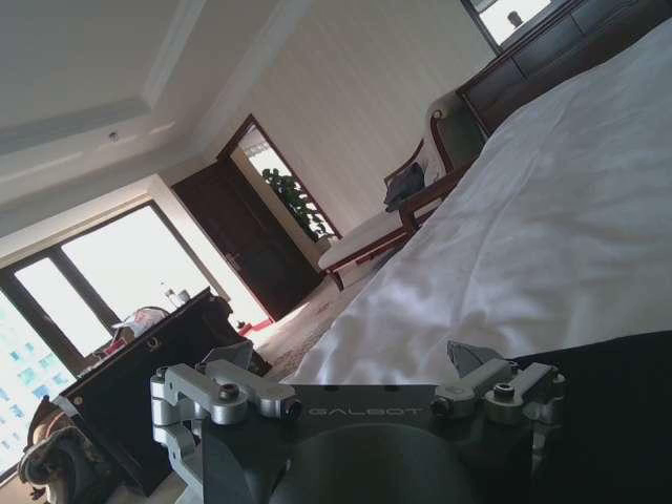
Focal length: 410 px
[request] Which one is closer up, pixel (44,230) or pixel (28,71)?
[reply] pixel (28,71)
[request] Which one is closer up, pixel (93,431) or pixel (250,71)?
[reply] pixel (93,431)
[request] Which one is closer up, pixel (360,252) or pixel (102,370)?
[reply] pixel (102,370)
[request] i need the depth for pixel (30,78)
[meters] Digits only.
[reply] 2.68
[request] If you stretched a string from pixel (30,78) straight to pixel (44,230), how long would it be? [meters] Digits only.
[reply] 1.80
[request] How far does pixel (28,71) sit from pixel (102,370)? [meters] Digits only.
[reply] 1.96
